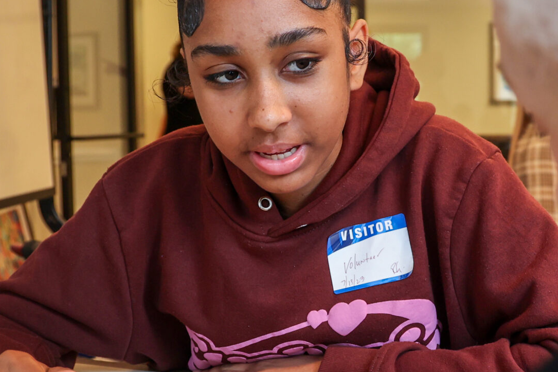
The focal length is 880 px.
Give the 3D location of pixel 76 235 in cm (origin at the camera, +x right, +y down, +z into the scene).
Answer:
(-30, 8, 139)

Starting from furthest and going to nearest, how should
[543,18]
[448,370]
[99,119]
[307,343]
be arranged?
[99,119]
[307,343]
[448,370]
[543,18]

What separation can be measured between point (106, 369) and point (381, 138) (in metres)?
0.54

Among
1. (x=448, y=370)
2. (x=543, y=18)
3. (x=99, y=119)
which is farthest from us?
(x=99, y=119)

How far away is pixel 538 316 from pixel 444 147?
31 centimetres

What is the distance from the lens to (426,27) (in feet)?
19.8

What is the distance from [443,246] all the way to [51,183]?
115 inches

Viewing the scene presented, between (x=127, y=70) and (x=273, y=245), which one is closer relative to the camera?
(x=273, y=245)

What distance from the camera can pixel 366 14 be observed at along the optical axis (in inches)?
241

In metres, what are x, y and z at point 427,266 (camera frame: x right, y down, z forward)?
(0.22, 0.12, 1.27)

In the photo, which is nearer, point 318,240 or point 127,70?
point 318,240

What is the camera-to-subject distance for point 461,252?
1.25 m

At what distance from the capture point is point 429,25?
238 inches

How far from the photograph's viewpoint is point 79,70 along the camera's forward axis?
17.9 feet

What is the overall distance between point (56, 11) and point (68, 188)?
996 millimetres

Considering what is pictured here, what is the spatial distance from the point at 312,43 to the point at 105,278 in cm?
48

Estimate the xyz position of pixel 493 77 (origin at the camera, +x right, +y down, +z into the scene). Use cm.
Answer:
(152, -78, 610)

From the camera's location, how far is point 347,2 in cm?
136

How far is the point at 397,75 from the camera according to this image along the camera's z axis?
1.36 metres

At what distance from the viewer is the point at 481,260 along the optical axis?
1.21m

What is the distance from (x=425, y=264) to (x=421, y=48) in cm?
499

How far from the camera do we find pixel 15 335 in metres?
1.29
